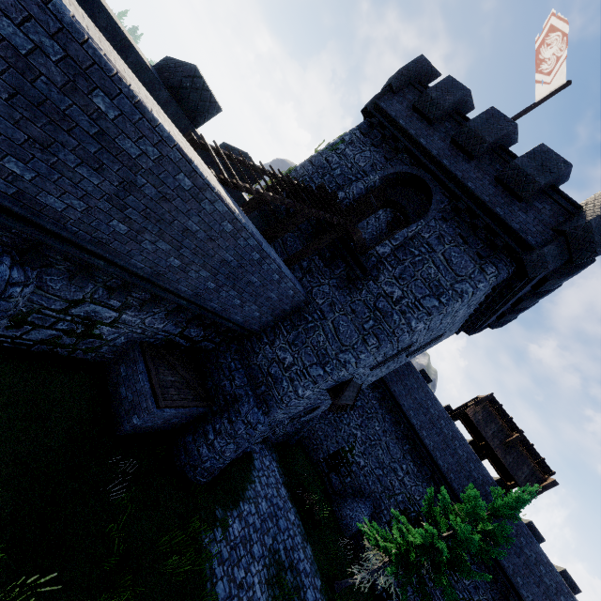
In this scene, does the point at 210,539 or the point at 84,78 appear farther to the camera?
the point at 210,539

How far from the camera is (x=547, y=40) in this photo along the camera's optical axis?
37.8 feet

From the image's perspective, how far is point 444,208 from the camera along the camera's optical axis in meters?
12.1

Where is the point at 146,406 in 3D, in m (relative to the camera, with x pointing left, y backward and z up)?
(4.60, -8.95, -3.15)

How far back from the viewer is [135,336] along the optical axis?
955 centimetres

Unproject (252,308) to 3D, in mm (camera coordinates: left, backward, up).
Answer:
(1700, -10562, -281)

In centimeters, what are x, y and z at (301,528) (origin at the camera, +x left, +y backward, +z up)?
(-7, -1533, -1162)

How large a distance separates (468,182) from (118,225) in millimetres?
11984

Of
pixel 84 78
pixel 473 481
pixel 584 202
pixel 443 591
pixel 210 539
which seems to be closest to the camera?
pixel 84 78

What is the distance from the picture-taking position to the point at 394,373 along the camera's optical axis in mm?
23391

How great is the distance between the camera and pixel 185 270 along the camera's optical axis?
292 inches

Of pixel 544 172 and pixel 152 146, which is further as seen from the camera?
pixel 544 172

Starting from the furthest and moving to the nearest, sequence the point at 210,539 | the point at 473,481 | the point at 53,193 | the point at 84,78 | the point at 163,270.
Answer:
the point at 473,481 > the point at 210,539 > the point at 163,270 > the point at 53,193 > the point at 84,78

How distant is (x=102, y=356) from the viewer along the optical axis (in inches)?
377

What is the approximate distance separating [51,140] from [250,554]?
1343cm

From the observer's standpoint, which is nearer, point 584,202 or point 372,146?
point 584,202

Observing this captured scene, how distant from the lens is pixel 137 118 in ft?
14.2

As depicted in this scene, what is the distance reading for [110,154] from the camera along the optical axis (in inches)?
178

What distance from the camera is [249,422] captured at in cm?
1101

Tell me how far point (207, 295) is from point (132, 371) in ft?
11.9

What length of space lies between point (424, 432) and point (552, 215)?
16.7 meters

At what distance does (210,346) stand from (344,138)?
11.7 metres

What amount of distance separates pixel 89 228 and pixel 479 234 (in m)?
12.2
